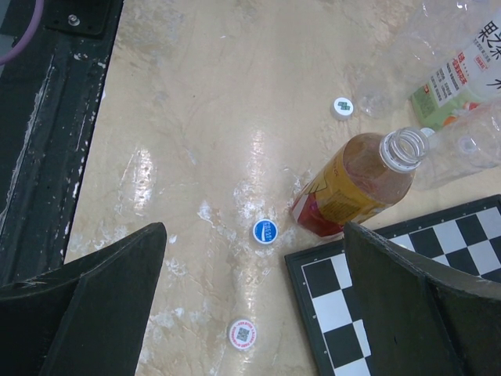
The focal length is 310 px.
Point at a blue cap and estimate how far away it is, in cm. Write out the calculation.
Location: (264, 231)
Endpoints: (265, 219), (265, 244)
Apparent size = 244 - 219 = 25 px
Actual size ≈ 2.7 cm
Distance from the camera = focal length * actual size / apparent size = 310 * 2.7 / 25 = 33.5 cm
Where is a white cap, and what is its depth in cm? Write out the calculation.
Location: (341, 107)
Endpoints: (337, 118), (347, 98)
Apparent size = sqrt((347 - 337)^2 + (118 - 98)^2) = 22 px
Actual size ≈ 3.2 cm
Distance from the camera = focal length * actual size / apparent size = 310 * 3.2 / 22 = 45.1 cm
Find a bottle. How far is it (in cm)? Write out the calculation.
Location: (368, 176)
Endpoints: (336, 153), (388, 206)
Apparent size = sqrt((388 - 336)^2 + (206 - 153)^2) = 74 px
Actual size ≈ 6.0 cm
Distance from the camera = focal length * actual size / apparent size = 310 * 6.0 / 74 = 25.1 cm
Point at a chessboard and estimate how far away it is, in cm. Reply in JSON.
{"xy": [459, 236], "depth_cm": 38.1}
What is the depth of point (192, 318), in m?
0.32
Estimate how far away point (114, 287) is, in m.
0.10
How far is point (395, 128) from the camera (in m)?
0.44
